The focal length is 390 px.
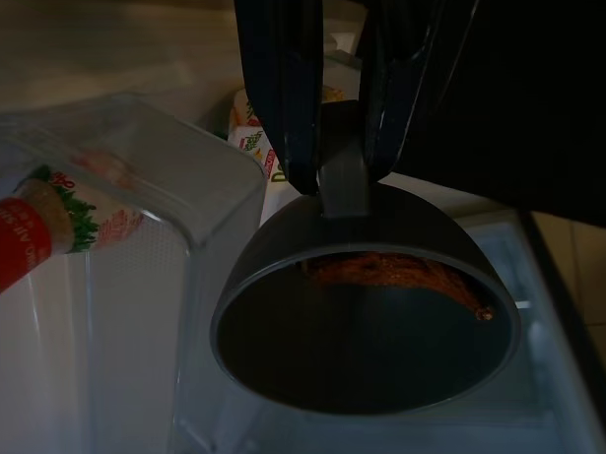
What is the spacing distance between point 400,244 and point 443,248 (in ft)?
0.040

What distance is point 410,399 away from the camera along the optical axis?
14.1 cm

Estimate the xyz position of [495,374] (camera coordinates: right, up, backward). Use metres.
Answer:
(0.058, -0.045, -0.117)

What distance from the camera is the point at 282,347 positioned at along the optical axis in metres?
0.153

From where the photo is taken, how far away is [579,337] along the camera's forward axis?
446mm

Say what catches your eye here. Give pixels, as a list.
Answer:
- red-labelled bottle (30, 231)

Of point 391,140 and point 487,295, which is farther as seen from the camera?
point 487,295

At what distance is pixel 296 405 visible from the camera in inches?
5.55

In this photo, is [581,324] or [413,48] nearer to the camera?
[413,48]

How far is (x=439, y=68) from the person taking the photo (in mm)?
67

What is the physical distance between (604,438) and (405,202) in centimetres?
39.4

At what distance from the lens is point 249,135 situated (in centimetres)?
34.3

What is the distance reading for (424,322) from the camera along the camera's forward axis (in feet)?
0.497

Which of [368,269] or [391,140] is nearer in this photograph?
[391,140]

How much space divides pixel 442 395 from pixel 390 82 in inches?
4.38

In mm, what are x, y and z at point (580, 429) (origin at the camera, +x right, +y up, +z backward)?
(271, -198, -375)

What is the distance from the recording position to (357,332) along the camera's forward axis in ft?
0.542

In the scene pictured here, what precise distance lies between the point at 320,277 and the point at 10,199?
0.143 metres
